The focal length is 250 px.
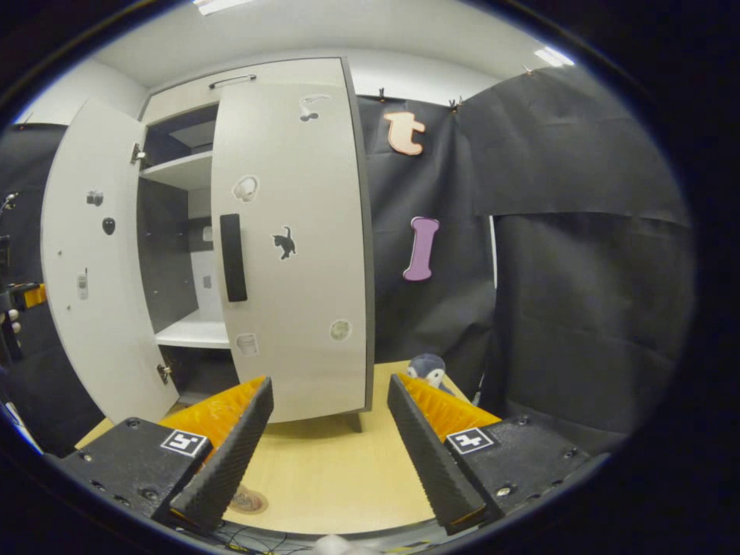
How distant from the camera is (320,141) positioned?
0.376 metres

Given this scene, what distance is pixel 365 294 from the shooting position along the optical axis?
450 mm

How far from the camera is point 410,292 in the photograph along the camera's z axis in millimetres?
1070

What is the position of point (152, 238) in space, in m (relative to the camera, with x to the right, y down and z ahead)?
(-0.512, -0.114, 0.413)

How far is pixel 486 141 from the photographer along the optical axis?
0.867 metres

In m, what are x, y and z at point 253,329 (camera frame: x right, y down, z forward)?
(-0.198, 0.102, 0.381)

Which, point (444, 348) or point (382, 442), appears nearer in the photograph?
point (382, 442)

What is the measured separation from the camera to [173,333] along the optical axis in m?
0.443

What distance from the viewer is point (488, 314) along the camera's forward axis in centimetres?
111.6

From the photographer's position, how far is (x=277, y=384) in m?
0.407

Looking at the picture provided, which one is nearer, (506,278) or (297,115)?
(297,115)

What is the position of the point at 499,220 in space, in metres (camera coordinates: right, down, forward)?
(0.564, -0.269, 0.926)

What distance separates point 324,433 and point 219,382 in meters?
0.342

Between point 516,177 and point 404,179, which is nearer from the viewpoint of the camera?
point 516,177

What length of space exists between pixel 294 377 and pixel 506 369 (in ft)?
3.013

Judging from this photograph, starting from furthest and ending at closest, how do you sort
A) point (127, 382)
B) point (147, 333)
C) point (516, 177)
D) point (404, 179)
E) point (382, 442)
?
1. point (404, 179)
2. point (516, 177)
3. point (382, 442)
4. point (147, 333)
5. point (127, 382)

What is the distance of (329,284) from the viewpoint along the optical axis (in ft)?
1.381

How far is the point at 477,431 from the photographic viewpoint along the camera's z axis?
0.074 meters

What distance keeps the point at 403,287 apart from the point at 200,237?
32.20 inches

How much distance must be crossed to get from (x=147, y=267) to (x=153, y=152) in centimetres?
33.8

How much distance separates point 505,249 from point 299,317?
888 millimetres

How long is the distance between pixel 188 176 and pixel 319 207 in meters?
0.414

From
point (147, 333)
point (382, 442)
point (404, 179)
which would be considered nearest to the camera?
point (147, 333)
